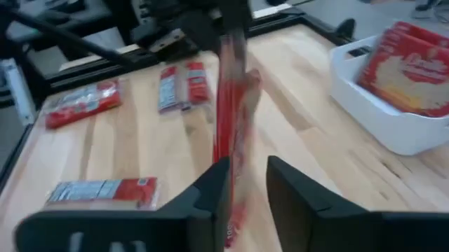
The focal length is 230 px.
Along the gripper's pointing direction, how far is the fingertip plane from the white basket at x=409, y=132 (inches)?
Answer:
6.6 in.
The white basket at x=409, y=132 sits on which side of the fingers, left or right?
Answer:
Right.
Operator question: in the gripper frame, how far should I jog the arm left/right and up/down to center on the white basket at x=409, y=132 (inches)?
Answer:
8.6 in to the right, then 2.0 in down.
